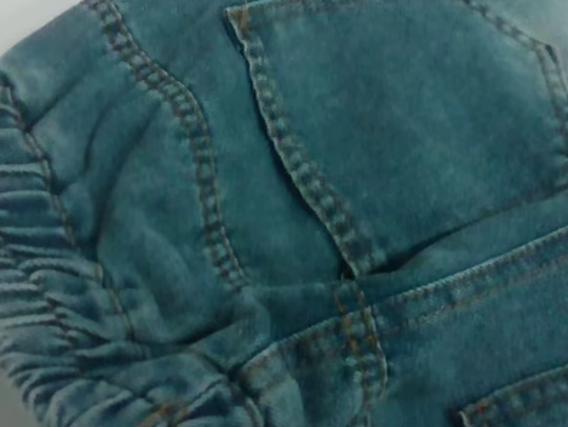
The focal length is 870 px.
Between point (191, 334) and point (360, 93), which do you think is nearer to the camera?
point (191, 334)

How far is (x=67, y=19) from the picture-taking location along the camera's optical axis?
0.964 feet

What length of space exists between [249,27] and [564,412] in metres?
0.166

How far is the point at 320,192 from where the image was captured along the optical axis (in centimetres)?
29.6

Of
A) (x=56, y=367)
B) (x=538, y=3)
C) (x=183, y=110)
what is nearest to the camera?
(x=56, y=367)

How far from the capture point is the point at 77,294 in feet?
0.818

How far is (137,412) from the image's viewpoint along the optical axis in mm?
217

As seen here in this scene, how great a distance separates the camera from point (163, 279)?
10.18 inches

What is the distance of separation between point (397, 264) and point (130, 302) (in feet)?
0.292

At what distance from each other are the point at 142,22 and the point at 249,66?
1.58 inches

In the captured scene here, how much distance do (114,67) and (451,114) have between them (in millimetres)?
124

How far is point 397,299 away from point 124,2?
14.4cm

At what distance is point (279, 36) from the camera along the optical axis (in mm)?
317

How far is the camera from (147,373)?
9.01 inches

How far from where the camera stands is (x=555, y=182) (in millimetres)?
320

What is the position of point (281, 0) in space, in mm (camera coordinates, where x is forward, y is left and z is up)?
(326, 1, 79)

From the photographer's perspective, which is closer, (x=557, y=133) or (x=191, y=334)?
(x=191, y=334)

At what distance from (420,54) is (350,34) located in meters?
0.029

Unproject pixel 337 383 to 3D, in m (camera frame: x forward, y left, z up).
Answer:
(0.232, -0.014, -0.045)

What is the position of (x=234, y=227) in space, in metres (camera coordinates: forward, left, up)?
(0.279, 0.016, -0.005)

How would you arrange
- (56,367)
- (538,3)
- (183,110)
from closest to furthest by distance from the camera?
(56,367), (183,110), (538,3)

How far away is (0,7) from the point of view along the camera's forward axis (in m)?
0.313
